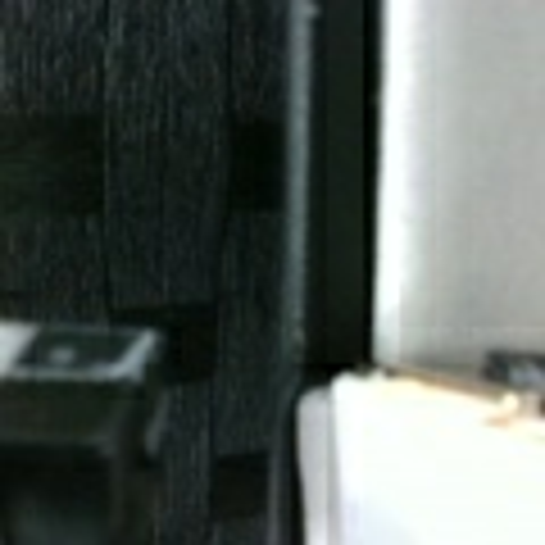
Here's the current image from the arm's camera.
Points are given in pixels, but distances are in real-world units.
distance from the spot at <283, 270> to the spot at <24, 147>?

I get 8.7cm.

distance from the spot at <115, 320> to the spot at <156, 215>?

I get 3.6cm.

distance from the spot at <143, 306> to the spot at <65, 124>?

I get 5.9cm.

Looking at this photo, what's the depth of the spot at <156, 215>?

Around 20.8cm.

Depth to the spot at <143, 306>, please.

Close to 21.7cm.

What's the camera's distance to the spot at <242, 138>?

21.1cm.

